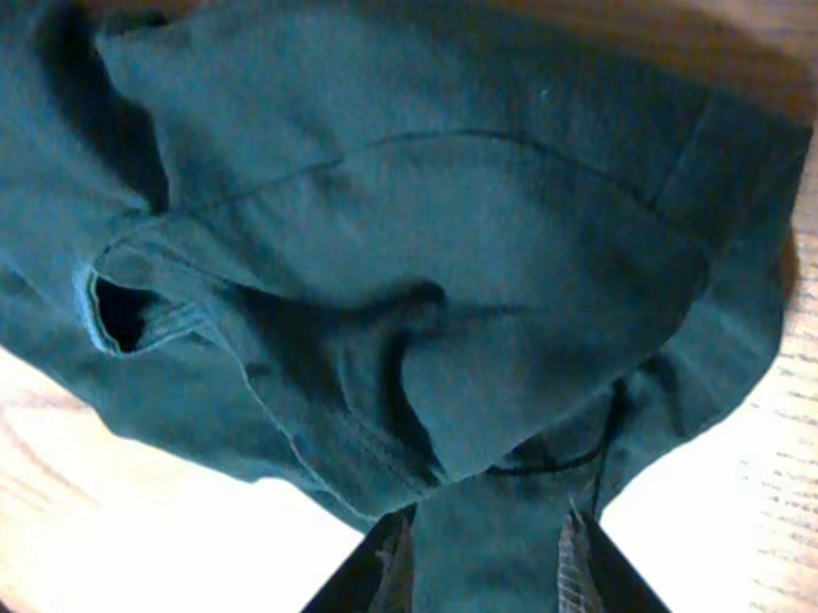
Question: Q: lateral offset of the garment at 369,234 from the end effector's fingertips.
1: 2.8 centimeters to the left 2: 2.8 centimeters to the right
Answer: 1

Question: In the wrist camera, up or down from the end effector centerline, how far is the garment at 369,234?
1: 3.3 centimeters up 2: 3.3 centimeters down
Answer: 1

